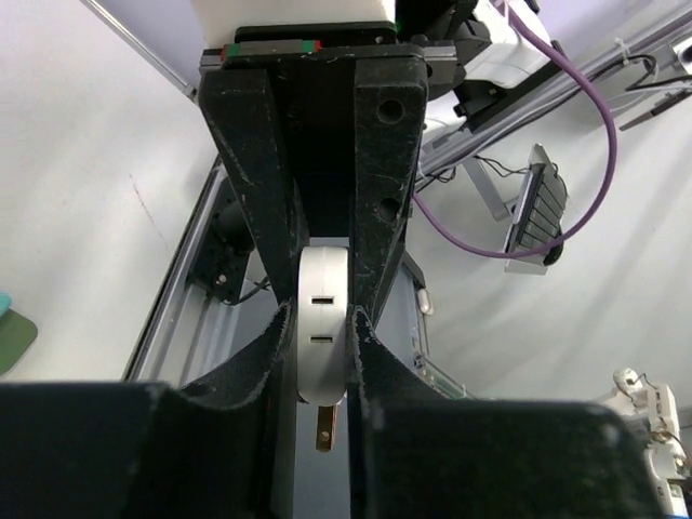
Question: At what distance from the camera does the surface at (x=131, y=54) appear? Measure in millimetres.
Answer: 583 millimetres

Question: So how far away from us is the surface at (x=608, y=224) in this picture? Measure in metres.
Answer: 1.026 metres

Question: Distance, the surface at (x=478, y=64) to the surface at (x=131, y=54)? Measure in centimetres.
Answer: 49.2 centimetres

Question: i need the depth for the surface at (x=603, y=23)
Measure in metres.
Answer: 0.673 metres

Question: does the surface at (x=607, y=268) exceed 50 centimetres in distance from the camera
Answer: yes

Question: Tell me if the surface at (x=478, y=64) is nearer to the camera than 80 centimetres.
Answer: yes

